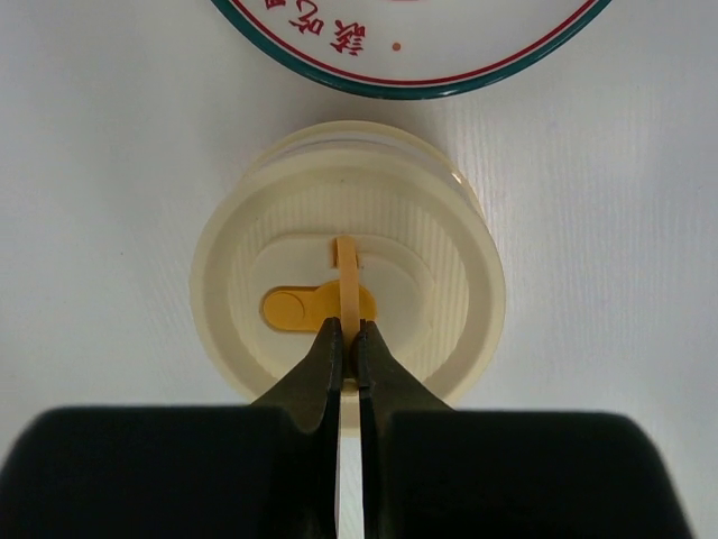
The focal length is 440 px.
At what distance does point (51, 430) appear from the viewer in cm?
3.3

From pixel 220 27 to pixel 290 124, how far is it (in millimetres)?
51

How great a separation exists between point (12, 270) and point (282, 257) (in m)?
0.199

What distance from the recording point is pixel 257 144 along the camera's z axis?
0.213 meters

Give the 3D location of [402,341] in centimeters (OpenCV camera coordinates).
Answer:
(1.5, 2.5, 16.2)

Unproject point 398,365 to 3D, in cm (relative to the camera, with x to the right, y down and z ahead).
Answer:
(0.9, 2.1, 10.0)

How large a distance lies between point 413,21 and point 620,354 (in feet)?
0.670

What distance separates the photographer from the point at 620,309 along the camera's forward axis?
0.233 metres

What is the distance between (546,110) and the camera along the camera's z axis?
19.8 cm

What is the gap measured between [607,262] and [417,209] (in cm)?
13.4

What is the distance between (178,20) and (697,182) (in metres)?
0.252

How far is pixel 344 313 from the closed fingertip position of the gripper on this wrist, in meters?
0.010

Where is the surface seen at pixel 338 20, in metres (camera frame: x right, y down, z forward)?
(-0.009, -0.106, 0.183)

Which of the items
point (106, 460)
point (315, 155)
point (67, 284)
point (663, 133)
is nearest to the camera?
point (106, 460)

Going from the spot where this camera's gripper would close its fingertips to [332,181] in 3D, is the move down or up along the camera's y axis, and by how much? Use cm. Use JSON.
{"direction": "up", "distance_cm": 4.9}

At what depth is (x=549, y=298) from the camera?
9.16 inches

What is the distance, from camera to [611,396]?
0.833 feet

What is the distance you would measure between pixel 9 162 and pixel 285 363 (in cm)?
18.8

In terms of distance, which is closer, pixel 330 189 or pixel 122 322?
pixel 330 189

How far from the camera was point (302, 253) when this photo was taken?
15.0 cm

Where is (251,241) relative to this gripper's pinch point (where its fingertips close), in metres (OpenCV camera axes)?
(-0.036, -0.030, 0.003)

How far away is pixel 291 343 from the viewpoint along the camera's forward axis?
0.162 metres

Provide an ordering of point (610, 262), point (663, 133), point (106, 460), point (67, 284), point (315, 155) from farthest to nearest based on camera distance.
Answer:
point (67, 284) → point (610, 262) → point (663, 133) → point (315, 155) → point (106, 460)

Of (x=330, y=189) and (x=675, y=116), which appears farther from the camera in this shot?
(x=675, y=116)

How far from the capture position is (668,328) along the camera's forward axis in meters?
0.235

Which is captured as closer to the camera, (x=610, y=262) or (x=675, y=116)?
(x=675, y=116)

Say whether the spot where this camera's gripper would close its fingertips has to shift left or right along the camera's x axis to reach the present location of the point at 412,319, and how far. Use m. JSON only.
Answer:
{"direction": "right", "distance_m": 0.021}
